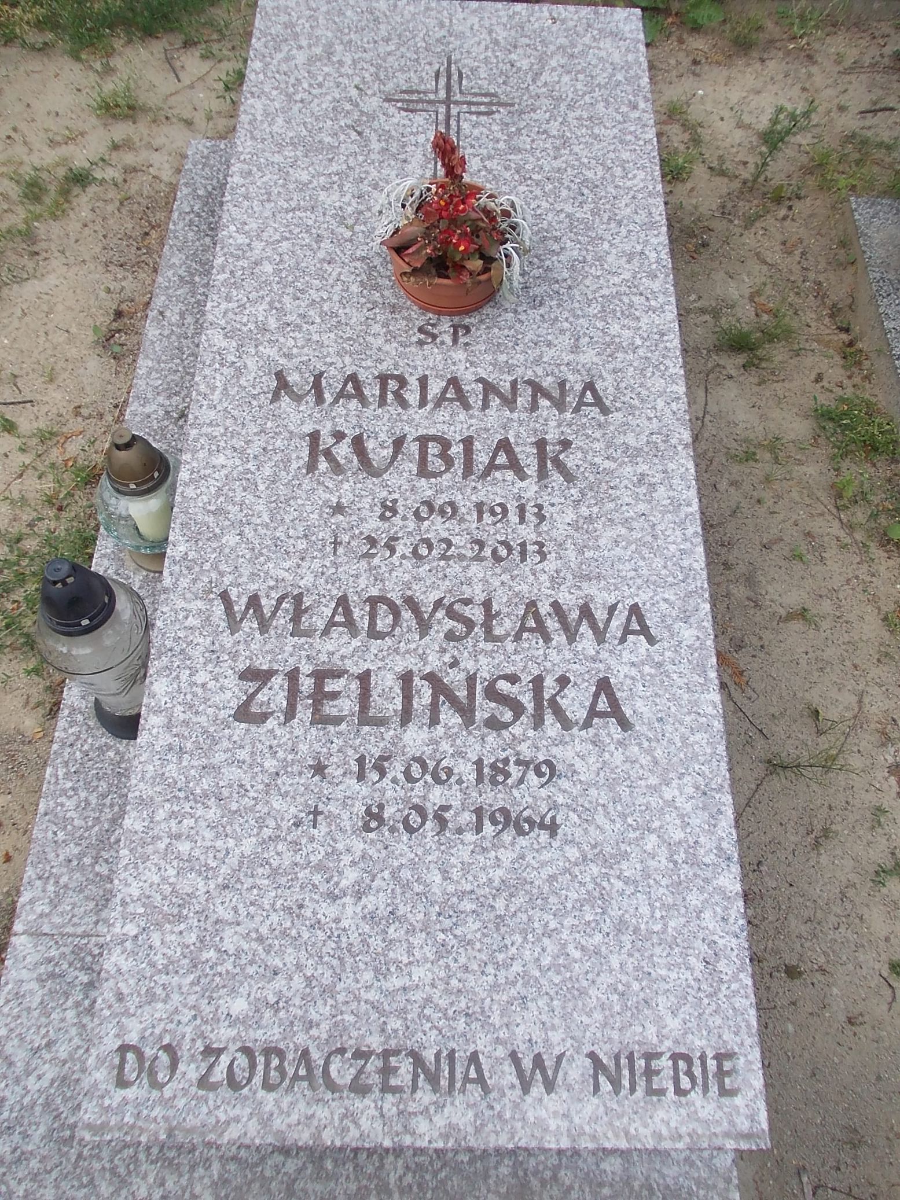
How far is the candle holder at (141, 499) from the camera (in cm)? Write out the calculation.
Endpoints: (120, 426), (160, 571)
Physical size: about 20.7 cm
Size in pixels = sqrt((160 - 120)^2 + (571 - 426)^2) = 150 px
Focal length: about 970 px
Depth = focal length * physical size / size in pixels = 970 * 20.7 / 150 = 133.9 cm
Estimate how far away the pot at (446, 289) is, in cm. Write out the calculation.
Endpoints: (391, 267), (495, 295)
Physical size: about 14.9 cm
Size in pixels = sqrt((495 - 391)^2 + (295 - 267)^2) = 108 px
Depth = focal length * physical size / size in pixels = 970 * 14.9 / 108 = 133.8 cm
